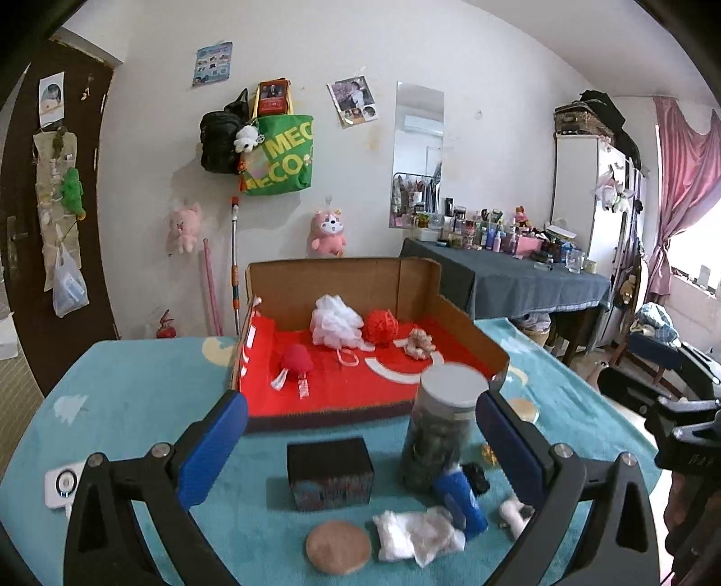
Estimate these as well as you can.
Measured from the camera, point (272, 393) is 0.34 meters away.
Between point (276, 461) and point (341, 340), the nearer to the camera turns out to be point (276, 461).
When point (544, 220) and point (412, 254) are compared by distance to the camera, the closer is point (412, 254).
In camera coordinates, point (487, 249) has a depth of 1.43 meters.
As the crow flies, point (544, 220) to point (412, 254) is 1.18 meters.
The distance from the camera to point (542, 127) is 1.34 meters.
